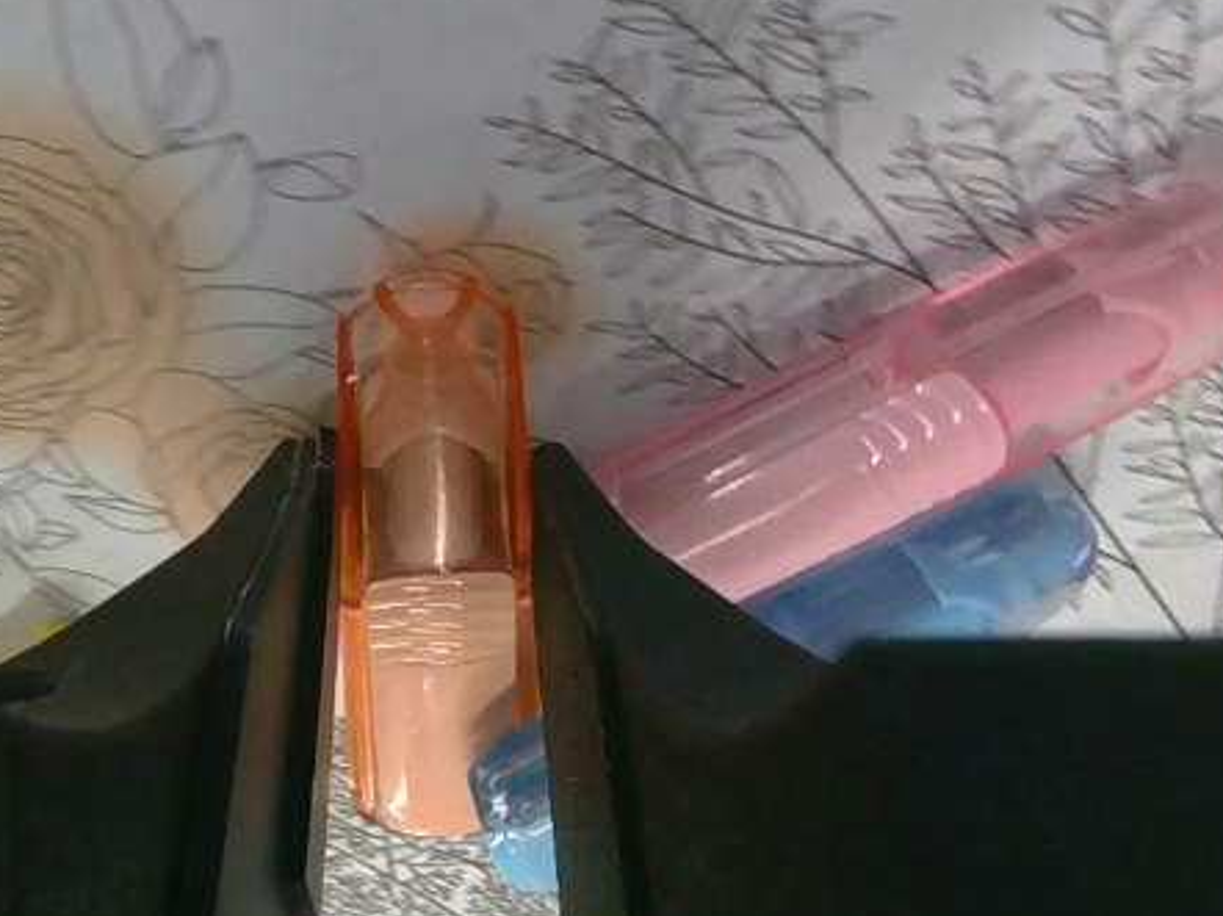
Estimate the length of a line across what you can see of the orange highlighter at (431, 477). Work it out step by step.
True size ≈ 6.7 cm
Edges: (422, 272), (447, 833)
Size in the image = √((447 - 422)² + (833 - 272)²) = 562 px
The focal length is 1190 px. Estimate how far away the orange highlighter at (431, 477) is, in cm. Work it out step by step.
Depth = focal length · true size / size in the image = 1190 · 6.7 / 562 = 14.2 cm
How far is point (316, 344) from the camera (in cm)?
14.3
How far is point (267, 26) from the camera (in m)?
0.124
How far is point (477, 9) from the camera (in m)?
0.124
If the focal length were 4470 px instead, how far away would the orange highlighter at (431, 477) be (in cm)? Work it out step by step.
Depth = focal length · true size / size in the image = 4470 · 6.7 / 562 = 53.3 cm
